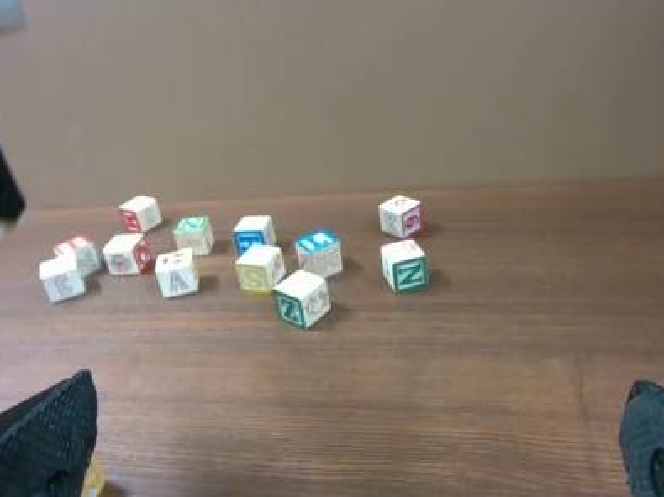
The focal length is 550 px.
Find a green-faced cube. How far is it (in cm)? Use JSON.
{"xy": [194, 235], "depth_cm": 53.9}
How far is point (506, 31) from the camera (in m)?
0.554
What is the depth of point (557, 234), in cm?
50.5
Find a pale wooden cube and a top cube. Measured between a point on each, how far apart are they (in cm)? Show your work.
Pale wooden cube: pixel (261, 269), depth ≈ 46.3 cm
Top cube: pixel (138, 210), depth ≈ 60.2 cm
Gap in the image plane ≈ 16.8 cm
Depth gap = 60.2 − 46.3 = 13.9 cm
Total distance = √(gap in the image plane² + depth gap²) = √(16.8² + 13.9²) = 21.8 cm
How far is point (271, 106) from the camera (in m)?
0.622
